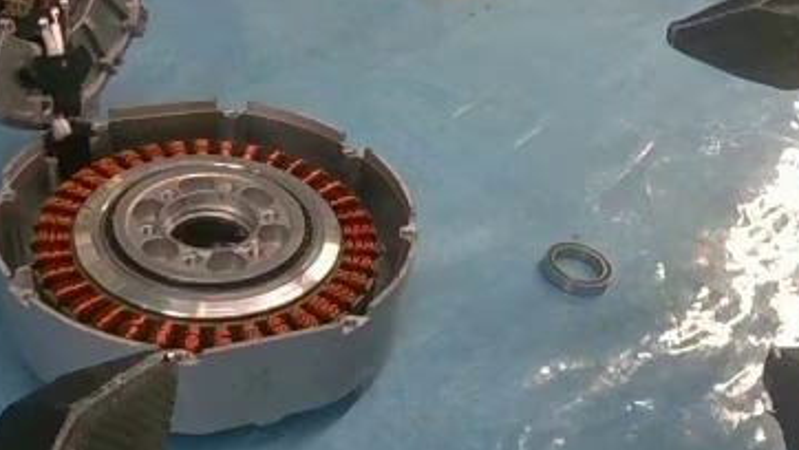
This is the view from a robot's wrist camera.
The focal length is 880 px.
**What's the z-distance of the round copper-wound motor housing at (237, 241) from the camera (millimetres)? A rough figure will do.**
204 mm

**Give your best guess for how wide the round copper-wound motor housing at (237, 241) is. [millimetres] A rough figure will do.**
86 mm

